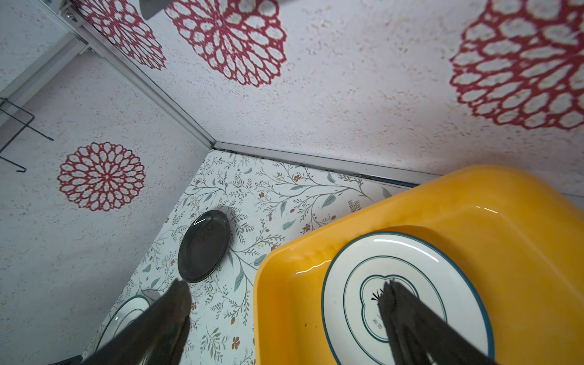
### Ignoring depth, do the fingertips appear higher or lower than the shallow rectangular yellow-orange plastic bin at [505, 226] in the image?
In the image, the fingertips appear lower than the shallow rectangular yellow-orange plastic bin at [505, 226].

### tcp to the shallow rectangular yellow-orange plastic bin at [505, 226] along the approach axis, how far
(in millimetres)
129 mm ahead.

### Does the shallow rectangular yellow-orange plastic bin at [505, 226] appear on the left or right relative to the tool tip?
Right, no doubt.

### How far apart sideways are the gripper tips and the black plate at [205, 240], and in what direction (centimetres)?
Estimate: 19.1 cm to the left.

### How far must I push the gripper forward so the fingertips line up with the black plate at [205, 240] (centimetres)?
Looks like 30.0 cm.

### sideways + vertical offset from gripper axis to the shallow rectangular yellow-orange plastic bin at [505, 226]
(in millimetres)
Move 260 mm to the right and 70 mm down.

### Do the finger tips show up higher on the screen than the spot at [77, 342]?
Yes.

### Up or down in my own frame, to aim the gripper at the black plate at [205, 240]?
In the gripper's own frame, pointing straight at the black plate at [205, 240] requires the gripper to move down.

